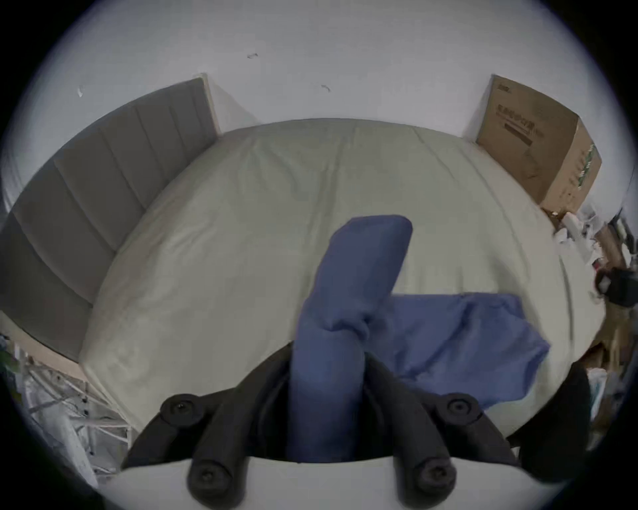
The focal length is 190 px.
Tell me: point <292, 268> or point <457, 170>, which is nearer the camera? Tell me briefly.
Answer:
Point <292, 268> is the nearer one.
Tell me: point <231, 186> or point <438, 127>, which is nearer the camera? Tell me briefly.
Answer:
Point <231, 186> is the nearer one.
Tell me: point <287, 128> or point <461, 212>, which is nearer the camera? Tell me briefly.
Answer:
Point <461, 212> is the nearer one.
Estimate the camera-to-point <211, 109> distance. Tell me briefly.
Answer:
Estimated at 683 mm.
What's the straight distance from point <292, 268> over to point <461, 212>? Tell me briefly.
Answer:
Close to 392 mm.
